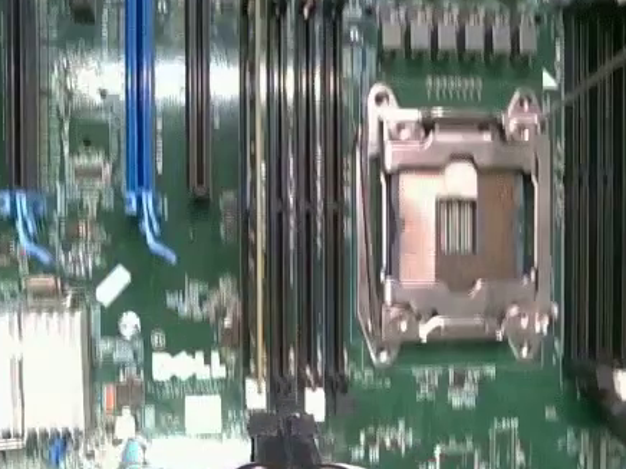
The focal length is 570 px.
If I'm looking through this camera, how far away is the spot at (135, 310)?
198 mm
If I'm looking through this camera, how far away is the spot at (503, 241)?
222 mm
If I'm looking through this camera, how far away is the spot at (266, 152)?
206 mm
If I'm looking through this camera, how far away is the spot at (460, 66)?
223 mm
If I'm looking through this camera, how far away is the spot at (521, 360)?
225 mm
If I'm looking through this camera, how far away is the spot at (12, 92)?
188 mm
